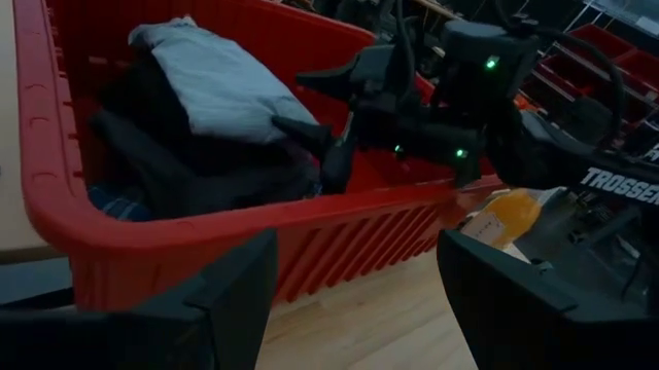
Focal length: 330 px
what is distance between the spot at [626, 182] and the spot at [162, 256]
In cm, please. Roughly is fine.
Approximately 40 cm.
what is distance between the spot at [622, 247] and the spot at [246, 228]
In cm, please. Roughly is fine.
Approximately 381 cm.
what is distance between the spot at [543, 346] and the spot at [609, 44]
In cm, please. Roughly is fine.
Approximately 486 cm.
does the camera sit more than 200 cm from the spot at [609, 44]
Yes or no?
Yes.
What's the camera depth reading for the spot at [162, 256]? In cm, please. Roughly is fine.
Approximately 17 cm.
